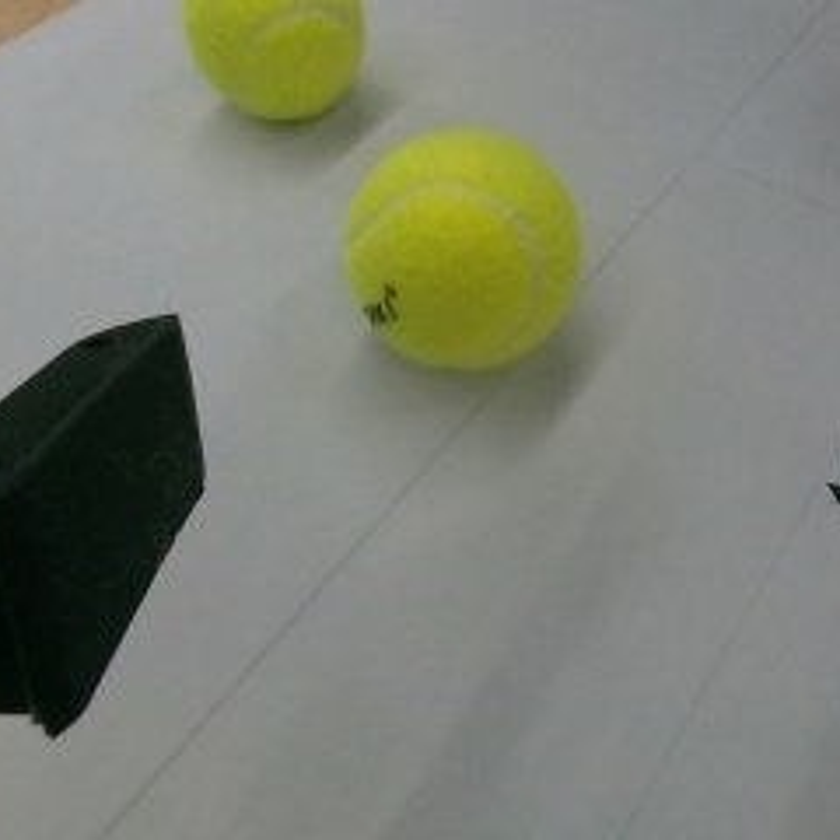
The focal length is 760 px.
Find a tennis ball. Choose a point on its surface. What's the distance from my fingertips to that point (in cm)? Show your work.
Where the fingertips would meet: pixel (508, 386), depth ≈ 10.8 cm
Tennis ball: pixel (463, 215), depth ≈ 18.5 cm
Ahead = object depth - fingertip depth = 18.5 - 10.8 = 7.7 cm
Right of the fingertips ≈ -0.7 cm
Down from the fingertips ≈ -4.5 cm
Total distance = √(ahead² + right² + down²) = √(7.7² + (-0.7)² + (-4.5)²) = 8.9 cm
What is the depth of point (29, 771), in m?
0.172
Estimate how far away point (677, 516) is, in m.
0.204
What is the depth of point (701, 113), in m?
0.301
